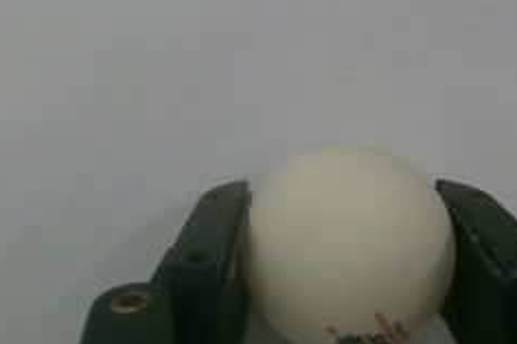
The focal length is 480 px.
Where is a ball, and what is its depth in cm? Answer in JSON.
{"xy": [349, 242], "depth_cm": 6.5}
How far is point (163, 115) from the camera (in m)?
0.13
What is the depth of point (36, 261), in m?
0.11
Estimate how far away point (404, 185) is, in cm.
7.1
